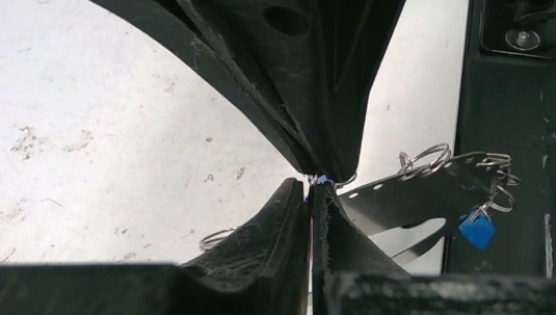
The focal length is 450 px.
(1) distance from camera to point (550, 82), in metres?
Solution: 0.358 metres
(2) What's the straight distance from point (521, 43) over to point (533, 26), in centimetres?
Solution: 2.7 centimetres
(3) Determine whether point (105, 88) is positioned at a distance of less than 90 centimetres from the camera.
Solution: yes
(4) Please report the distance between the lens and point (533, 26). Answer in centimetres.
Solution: 38.8 centimetres
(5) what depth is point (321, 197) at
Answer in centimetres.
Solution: 12.5 centimetres
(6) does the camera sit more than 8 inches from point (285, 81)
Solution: no
